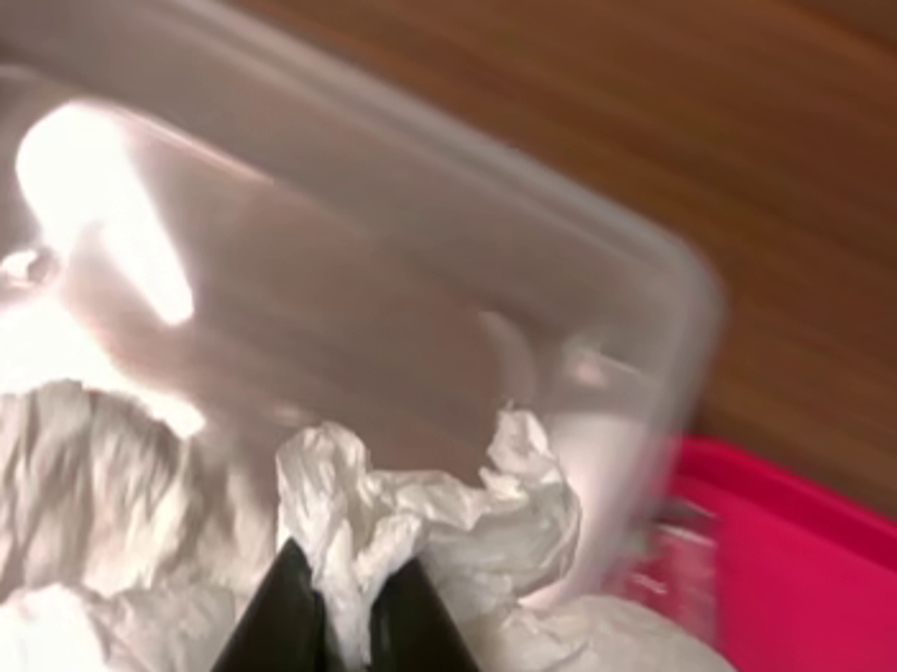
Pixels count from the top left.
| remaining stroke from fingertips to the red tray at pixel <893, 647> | 6.0 inches |
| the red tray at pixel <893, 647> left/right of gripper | Right |
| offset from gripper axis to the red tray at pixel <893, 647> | 8.1 inches right, 7.6 inches down |
